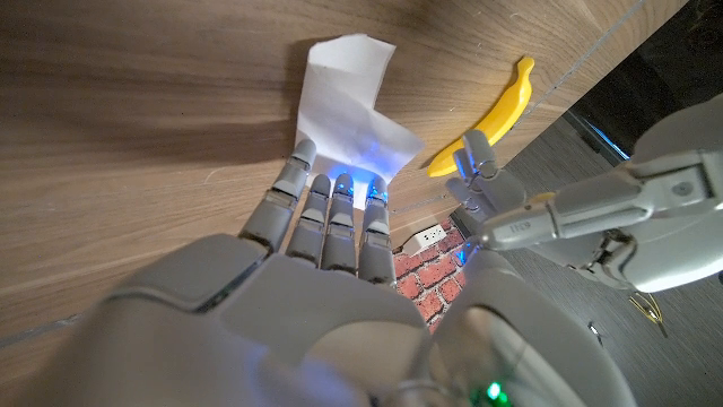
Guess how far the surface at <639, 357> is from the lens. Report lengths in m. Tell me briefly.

1.589m, roughly.

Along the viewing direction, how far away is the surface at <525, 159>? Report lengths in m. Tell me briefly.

1.722m from the camera.

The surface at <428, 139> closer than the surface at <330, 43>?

No

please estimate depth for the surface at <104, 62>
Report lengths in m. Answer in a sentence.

I'd say 0.107m.

